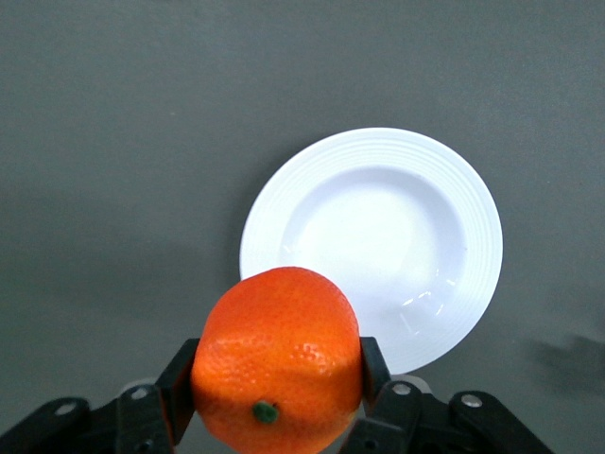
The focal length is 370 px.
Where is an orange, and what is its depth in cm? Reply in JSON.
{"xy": [276, 374], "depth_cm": 11.7}
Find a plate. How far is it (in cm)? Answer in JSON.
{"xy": [376, 208], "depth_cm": 32.1}
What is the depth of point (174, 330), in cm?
34.9
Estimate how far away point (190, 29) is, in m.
0.289
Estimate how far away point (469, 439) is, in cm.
9.6
